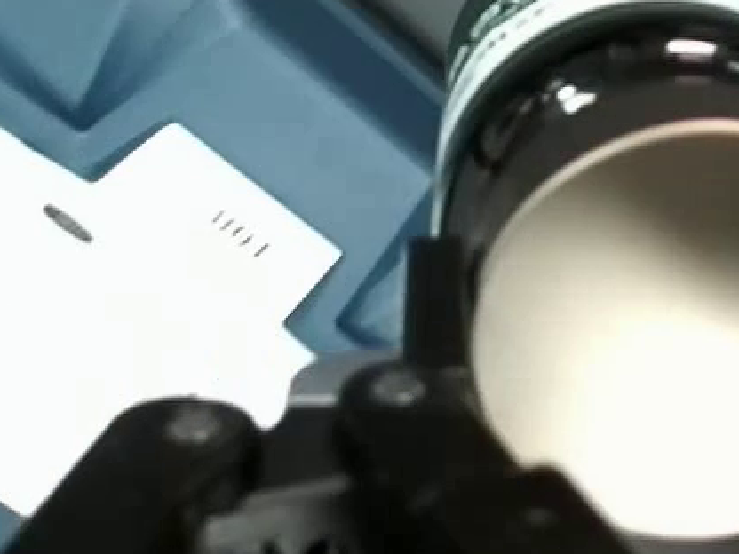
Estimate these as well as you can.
1. The spot at (580,299) — depth (m)?
Estimated at 0.152 metres.
2. If I'm looking through this camera, how far away is the spot at (57,302) (m)?
Looks like 0.417 metres.
3. Tell me the distance between the spot at (699,357) and the spot at (82,313). (Unit: m)
The distance is about 0.295 metres.
4. For the log: distance between the spot at (564,226) and the spot at (580,299) (m)?
approx 0.009 metres
5. What's the camera's distance to the spot at (82,313) (m)?
Close to 0.419 metres.
6. What's the range from the camera to the spot at (540,144) (m)?
The depth is 0.157 metres.
7. Find the depth of the spot at (699,357). (Unit: m)
The camera is 0.153 metres from the spot at (699,357).
8. Report the depth value at the spot at (564,226). (Unit: m)
The camera is 0.149 metres from the spot at (564,226).
